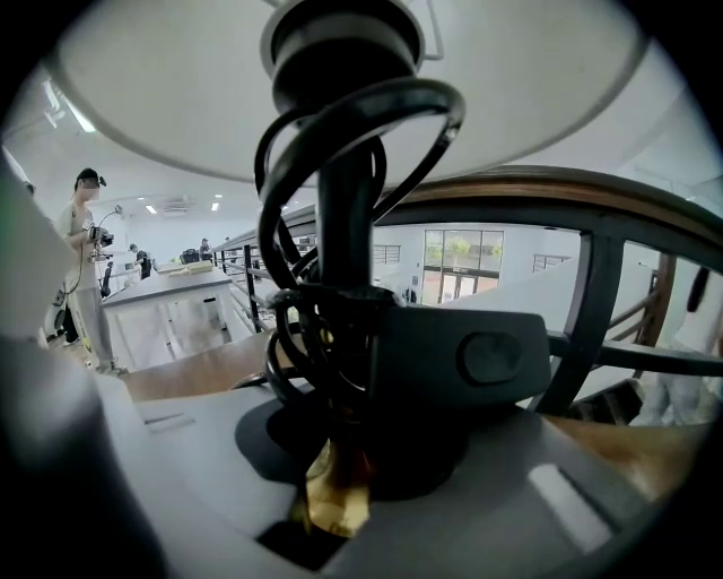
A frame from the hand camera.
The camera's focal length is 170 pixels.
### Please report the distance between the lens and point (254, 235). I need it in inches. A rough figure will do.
Approx. 32 inches.

